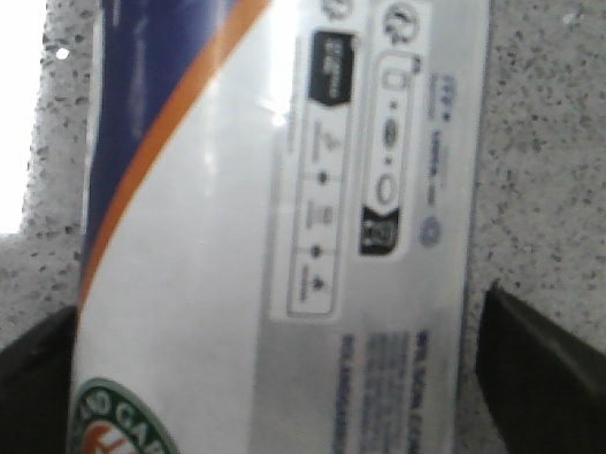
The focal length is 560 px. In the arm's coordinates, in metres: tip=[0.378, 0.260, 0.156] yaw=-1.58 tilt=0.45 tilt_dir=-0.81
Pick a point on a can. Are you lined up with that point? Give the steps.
Can: pixel (289, 84)
Where the gripper would land: (288, 340)
Offset right in the picture ≈ -0.012 m
Offset up in the picture ≈ 0.048 m
Picture right, in the arm's axes = (cos(yaw), sin(yaw)) = (cos(-1.58), sin(-1.58)) = (-0.009, -1.000)
Picture up, in the arm's axes = (-sin(yaw), cos(yaw)) = (1.000, -0.009)
Move = offset right × picture right + offset up × picture up = -0.012 × (-0.009, -1.000) + 0.048 × (1.000, -0.009) = (0.048, 0.012) m
New position = tip + move = (0.378, 0.260) + (0.048, 0.012) = (0.426, 0.272) m
Distance to move = √(0.048² + 0.012²) = 0.049 m
Lined up (within 0.02 m)? 0.049 ≥ 0.02, so no
